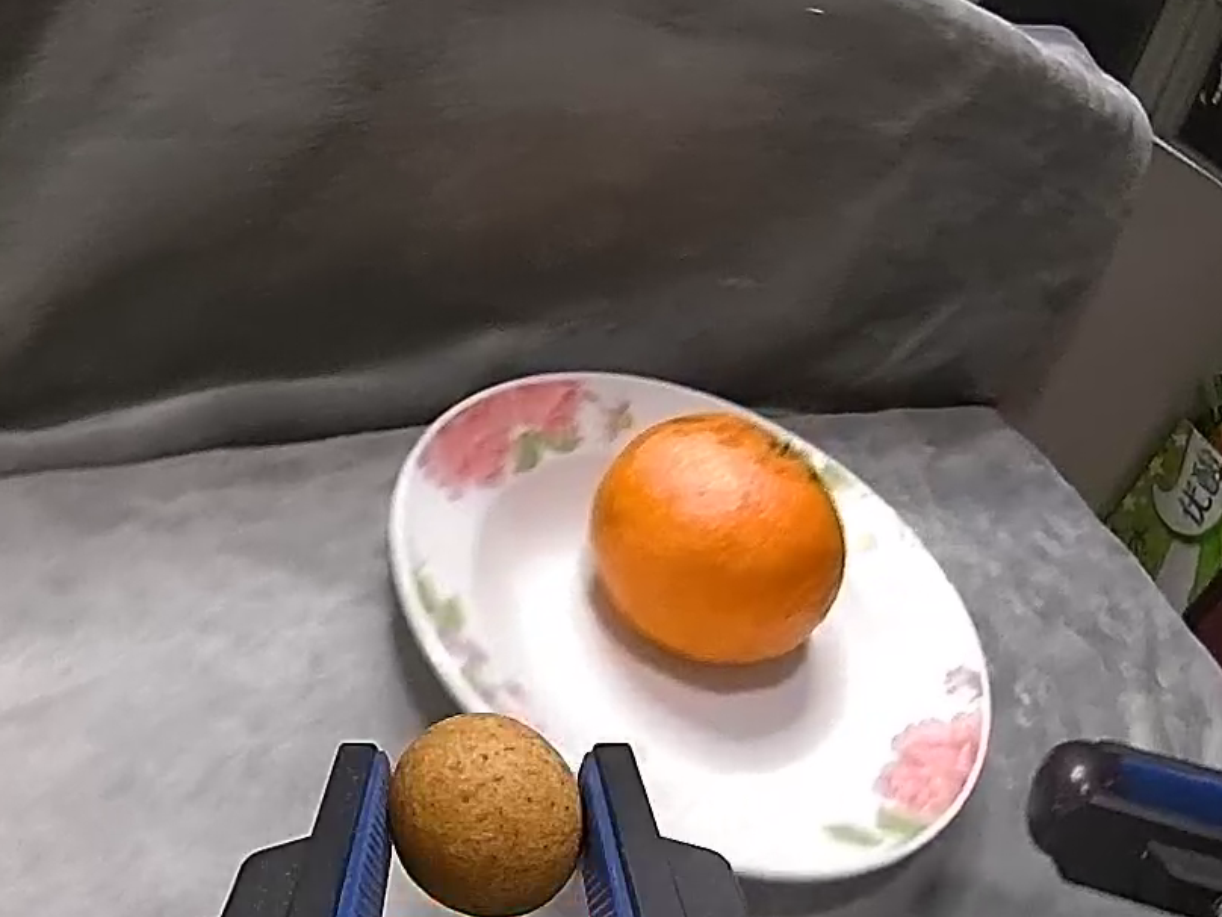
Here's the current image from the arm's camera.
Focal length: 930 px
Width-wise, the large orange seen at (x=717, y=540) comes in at 6.9cm.
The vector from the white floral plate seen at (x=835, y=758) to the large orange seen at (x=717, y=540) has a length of 7.2cm.
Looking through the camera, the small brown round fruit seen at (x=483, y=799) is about 10.7cm away.
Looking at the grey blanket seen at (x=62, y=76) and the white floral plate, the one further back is the white floral plate.
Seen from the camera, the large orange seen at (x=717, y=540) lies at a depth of 22.4cm.
